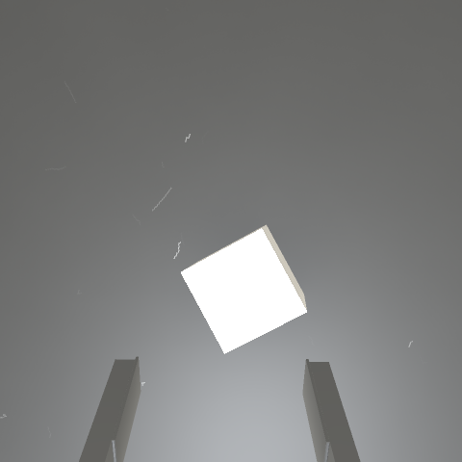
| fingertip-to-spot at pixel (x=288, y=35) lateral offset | right: 0.033 meters |
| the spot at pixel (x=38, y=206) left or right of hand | left |
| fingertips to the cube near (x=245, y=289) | 0.091 meters |
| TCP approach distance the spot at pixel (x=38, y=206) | 0.155 meters |
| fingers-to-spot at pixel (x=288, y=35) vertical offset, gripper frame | up: 0.084 meters |
